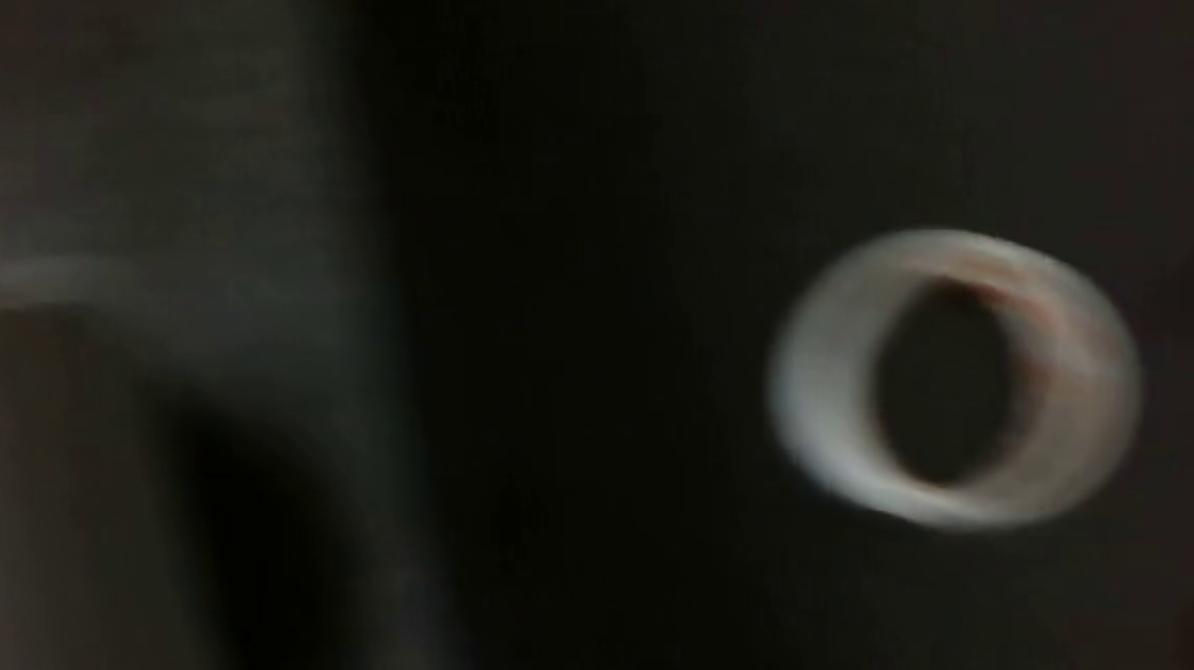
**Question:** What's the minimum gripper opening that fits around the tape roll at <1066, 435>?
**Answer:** 11.3 cm

